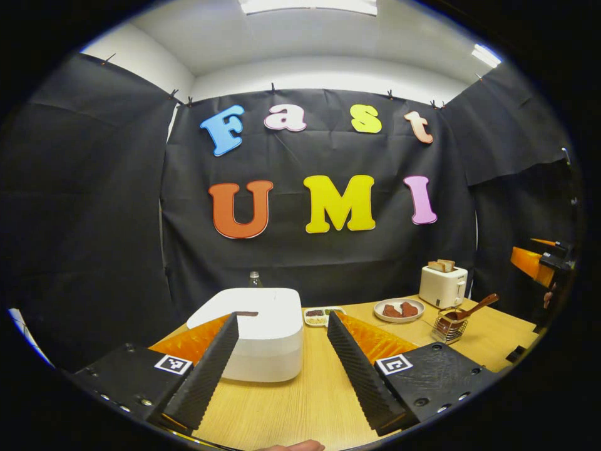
Next, the distance between the divided dish at column 323, row 315 and the bottle at column 254, row 275. It's about 12.1 inches.
depth of the bottle at column 254, row 275 Estimated at 24.7 inches.
How far back from the lens is the white rice cooker at column 260, row 335? Around 10.5 inches.
Which sits in front relative to the camera, the point at column 400, row 280 or the divided dish at column 323, row 315? Looks like the divided dish at column 323, row 315.
What is the true 3D distance from the point at column 159, row 114 to the white rice cooker at column 260, row 335? 47.6 inches or so.
Does the point at column 220, row 173 lie beyond 80 inches of the camera? No
